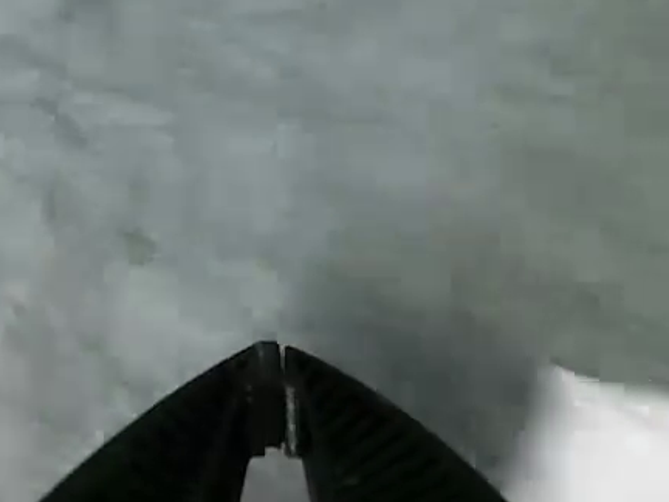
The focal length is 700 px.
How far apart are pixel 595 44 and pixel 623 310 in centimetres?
4.9

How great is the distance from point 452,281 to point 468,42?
0.042 metres

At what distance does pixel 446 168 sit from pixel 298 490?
0.067 m

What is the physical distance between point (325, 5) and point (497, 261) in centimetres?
5.4

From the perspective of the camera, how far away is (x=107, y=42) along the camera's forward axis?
111mm

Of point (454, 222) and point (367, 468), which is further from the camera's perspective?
point (454, 222)

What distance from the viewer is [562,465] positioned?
0.144 meters

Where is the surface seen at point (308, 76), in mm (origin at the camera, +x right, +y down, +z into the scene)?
(-4, -29, 116)

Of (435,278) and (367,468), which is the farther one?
(435,278)

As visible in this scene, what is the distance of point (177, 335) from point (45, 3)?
59 mm

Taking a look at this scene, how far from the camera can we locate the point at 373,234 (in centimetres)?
12.5

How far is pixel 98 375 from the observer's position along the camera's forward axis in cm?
12.5

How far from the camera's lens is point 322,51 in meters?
0.116

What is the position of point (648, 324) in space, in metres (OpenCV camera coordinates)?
(0.059, 0.014, 0.137)

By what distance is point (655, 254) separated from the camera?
5.23 inches

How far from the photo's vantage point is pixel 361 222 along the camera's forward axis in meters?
0.124

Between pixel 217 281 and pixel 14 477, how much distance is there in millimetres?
53

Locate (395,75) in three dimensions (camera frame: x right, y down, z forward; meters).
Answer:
(0.010, -0.029, 0.118)

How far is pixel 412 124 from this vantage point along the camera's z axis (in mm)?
121

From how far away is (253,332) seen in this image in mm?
127

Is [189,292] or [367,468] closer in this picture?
[367,468]
